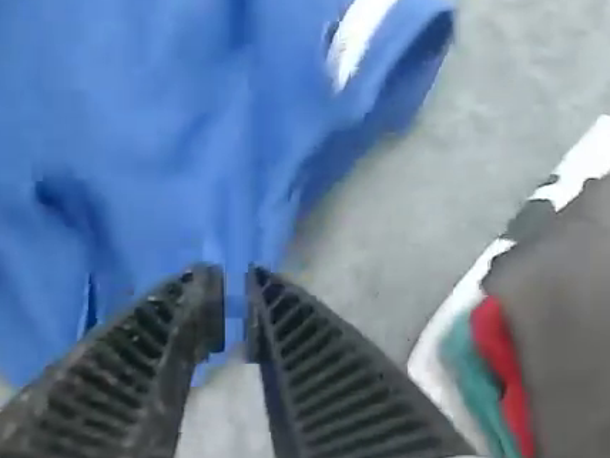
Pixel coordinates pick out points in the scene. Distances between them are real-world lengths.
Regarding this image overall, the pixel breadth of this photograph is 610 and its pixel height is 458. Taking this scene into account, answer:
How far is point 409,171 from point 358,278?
0.05 meters

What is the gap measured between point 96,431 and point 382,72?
169 millimetres

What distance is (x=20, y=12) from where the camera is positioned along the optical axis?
0.725 feet

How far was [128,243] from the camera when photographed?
23.7 centimetres

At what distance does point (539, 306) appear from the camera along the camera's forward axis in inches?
7.71

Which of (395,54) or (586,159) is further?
(586,159)

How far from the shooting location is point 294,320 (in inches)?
4.61

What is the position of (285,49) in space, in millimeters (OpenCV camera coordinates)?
(-7, -66, 235)

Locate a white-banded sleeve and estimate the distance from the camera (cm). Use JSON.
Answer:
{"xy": [378, 19], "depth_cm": 22.7}

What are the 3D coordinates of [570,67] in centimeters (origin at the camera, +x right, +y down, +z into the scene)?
(10.9, -6.7, 27.3)

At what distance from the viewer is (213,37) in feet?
0.78

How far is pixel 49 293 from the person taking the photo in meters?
0.23

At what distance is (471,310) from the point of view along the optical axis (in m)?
0.26

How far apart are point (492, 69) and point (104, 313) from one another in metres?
0.18

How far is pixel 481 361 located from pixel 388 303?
42 mm

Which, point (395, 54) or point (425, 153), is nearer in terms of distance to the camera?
point (395, 54)

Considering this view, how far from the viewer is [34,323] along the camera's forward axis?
0.764ft

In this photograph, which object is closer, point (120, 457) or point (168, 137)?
point (120, 457)
